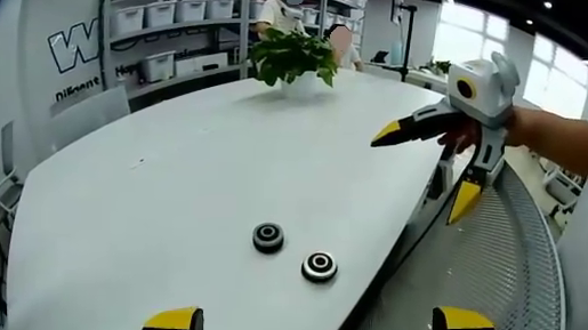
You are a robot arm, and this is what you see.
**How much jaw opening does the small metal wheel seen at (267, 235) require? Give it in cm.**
4.2 cm

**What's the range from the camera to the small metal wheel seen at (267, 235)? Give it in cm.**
31.4 cm

